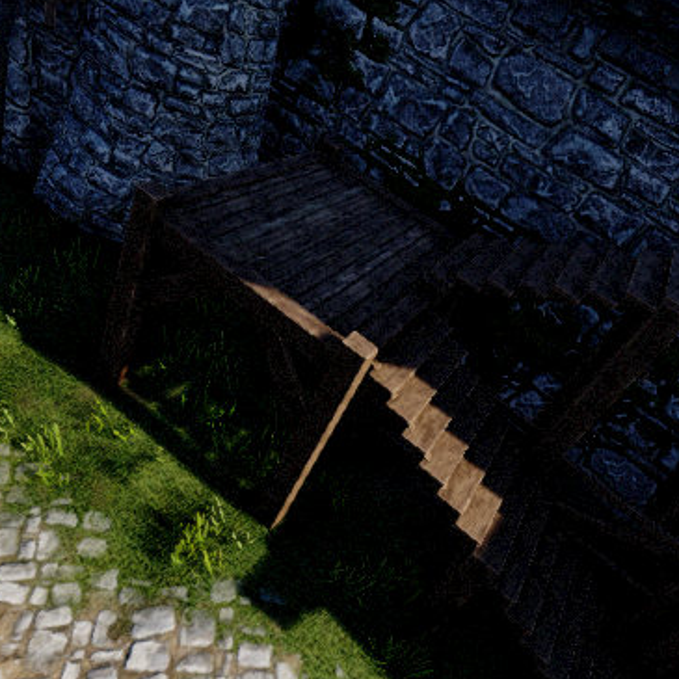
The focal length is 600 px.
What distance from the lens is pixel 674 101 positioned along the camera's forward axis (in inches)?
320

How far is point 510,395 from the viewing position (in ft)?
37.9

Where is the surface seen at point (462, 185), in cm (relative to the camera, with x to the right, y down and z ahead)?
(219, -278, 1027)

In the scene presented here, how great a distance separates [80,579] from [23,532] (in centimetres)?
86

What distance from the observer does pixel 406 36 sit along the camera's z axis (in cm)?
966

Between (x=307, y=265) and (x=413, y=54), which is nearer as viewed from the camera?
(x=307, y=265)

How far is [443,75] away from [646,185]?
372cm

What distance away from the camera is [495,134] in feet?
31.5

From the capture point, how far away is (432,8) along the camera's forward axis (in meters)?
9.26

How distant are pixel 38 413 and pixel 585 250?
299 inches

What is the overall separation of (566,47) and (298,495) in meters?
7.66

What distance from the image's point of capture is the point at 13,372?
843cm

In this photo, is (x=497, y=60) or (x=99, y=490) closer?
(x=99, y=490)

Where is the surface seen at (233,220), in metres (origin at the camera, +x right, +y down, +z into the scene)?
(-1.30, -1.51, 7.29)

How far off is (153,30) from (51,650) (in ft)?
26.9

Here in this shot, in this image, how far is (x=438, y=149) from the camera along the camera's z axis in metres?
10.2

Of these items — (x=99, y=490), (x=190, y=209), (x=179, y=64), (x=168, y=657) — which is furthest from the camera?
(x=179, y=64)

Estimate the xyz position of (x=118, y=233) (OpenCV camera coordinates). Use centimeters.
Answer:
(-398, -197, 1075)

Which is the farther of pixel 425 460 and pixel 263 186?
pixel 263 186

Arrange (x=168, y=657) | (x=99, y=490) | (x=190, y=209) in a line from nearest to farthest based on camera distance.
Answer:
(x=168, y=657)
(x=190, y=209)
(x=99, y=490)

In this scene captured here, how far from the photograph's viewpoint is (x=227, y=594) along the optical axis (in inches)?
281

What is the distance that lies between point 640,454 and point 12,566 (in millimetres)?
9701

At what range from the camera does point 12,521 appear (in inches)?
280
